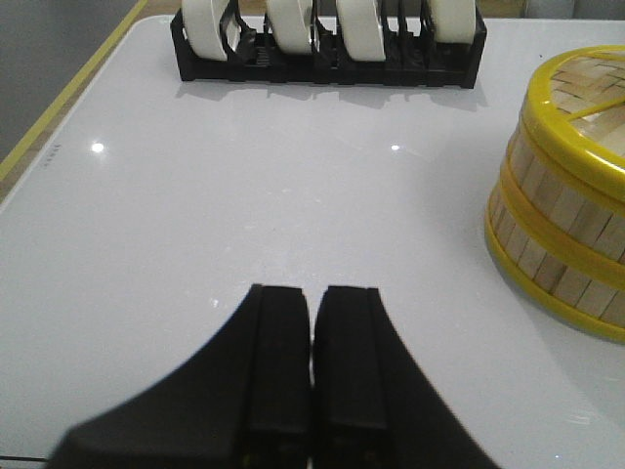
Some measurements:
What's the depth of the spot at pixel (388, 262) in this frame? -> Close to 17.1 inches.
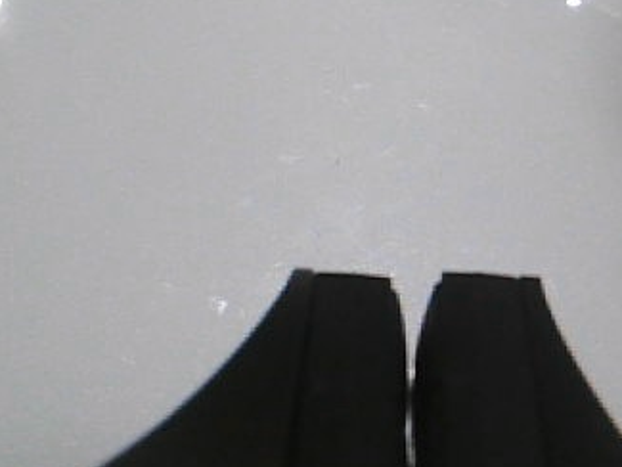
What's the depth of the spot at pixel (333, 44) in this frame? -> Close to 20.6 inches.
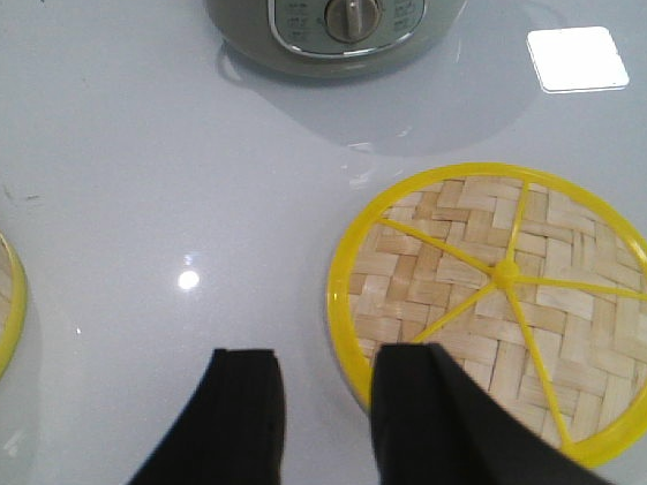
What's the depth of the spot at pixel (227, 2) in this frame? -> Close to 18.1 inches.
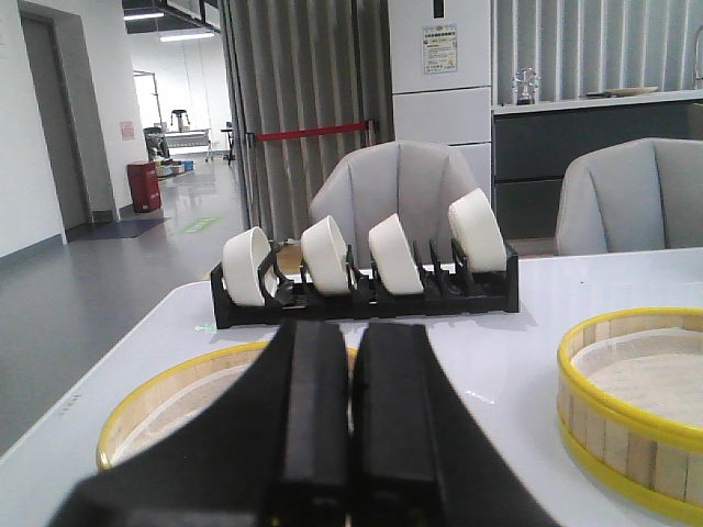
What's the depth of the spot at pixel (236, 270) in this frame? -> Close to 28.1 inches.
